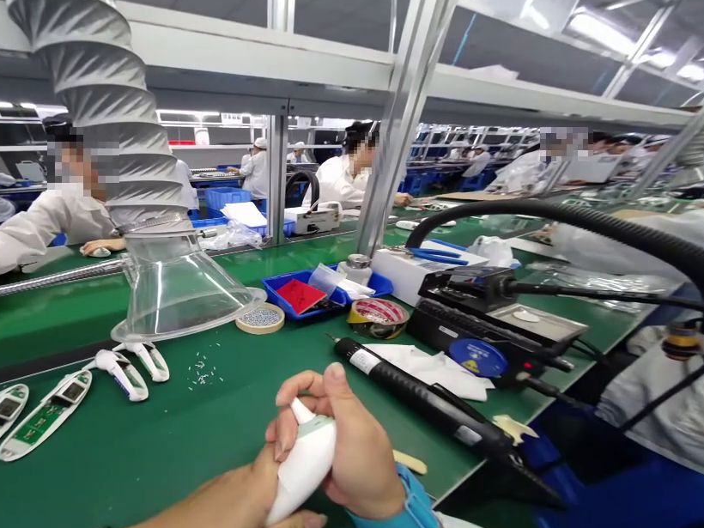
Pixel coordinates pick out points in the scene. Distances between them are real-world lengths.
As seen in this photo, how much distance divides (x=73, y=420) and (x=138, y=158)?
37.5cm

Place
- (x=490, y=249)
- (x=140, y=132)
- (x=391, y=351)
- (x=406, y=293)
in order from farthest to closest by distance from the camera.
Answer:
(x=490, y=249)
(x=406, y=293)
(x=391, y=351)
(x=140, y=132)

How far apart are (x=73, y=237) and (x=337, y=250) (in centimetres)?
102.6

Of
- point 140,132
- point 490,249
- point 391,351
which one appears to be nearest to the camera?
point 140,132

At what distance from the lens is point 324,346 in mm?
415

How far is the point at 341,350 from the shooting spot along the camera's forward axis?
39.4cm

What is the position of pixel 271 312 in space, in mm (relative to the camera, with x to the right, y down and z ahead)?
(-134, 114, 456)

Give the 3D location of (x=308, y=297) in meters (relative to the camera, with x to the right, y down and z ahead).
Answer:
(-0.072, 0.077, 0.467)

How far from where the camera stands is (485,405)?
0.383 m

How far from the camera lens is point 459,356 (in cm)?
43.0

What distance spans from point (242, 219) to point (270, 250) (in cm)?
23.5

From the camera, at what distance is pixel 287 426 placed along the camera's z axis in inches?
7.09

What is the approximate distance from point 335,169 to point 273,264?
2.642 feet

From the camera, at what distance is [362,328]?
458mm

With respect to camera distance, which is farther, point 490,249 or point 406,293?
point 490,249

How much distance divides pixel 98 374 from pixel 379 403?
14.17 inches

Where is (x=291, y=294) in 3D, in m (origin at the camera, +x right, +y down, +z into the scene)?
(-0.105, 0.071, 0.480)

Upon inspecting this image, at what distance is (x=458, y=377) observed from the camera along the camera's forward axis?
0.404m

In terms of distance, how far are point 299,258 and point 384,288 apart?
0.556m

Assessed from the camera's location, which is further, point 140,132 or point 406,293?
point 406,293

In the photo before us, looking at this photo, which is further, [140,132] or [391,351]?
[391,351]

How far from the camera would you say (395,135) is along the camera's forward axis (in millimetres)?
497

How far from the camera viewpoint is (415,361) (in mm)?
423
